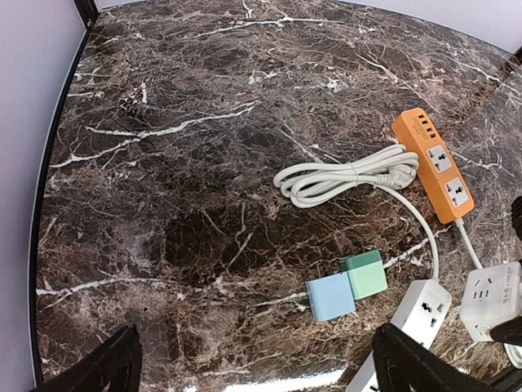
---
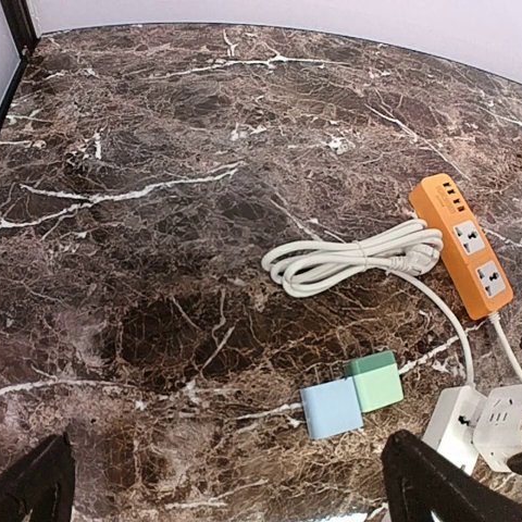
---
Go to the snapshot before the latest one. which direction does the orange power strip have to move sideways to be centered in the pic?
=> left
